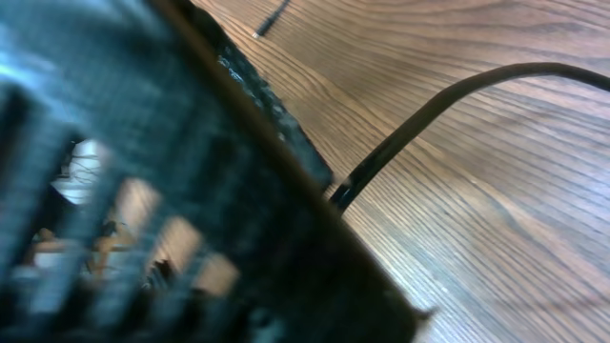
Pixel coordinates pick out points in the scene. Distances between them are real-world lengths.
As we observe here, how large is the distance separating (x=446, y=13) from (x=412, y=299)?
9.44 inches

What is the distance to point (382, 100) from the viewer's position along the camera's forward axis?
284 millimetres

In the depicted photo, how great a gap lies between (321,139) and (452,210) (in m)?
0.141

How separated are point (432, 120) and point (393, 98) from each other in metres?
0.043

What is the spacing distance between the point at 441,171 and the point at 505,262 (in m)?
0.079

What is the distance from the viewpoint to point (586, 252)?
194mm

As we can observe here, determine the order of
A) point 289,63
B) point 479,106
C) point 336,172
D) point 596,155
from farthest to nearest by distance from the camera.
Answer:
point 289,63, point 336,172, point 479,106, point 596,155

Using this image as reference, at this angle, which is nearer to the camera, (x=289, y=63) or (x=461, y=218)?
(x=461, y=218)

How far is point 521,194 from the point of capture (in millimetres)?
216

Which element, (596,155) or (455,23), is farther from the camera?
(455,23)

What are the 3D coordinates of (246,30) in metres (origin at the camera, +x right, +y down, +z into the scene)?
(-0.074, -0.183, 0.405)

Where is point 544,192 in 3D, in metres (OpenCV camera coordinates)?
(0.165, 0.016, 0.208)

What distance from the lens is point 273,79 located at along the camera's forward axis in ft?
1.212

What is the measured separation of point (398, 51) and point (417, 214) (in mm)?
146

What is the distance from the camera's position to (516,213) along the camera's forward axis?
21.7 centimetres

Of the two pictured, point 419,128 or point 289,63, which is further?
point 289,63

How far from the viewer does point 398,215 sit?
267 mm

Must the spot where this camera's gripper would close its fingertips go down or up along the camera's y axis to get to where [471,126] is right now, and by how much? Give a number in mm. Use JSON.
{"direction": "up", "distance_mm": 69}

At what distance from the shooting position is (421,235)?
10.01 inches

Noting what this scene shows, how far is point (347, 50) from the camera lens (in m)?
0.311

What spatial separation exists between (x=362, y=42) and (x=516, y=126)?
0.155 meters

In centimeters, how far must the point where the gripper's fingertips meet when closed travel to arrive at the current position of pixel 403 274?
19.5

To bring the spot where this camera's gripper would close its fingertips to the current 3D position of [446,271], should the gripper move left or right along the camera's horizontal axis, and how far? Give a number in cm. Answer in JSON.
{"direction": "right", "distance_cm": 11.3}

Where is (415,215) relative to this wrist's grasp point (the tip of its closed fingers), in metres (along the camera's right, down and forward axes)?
(0.095, 0.003, 0.164)

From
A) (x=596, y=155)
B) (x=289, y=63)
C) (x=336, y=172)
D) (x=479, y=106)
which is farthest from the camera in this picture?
(x=289, y=63)

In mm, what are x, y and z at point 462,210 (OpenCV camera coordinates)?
(124, 31, 238)

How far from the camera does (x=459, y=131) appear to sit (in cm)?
24.3
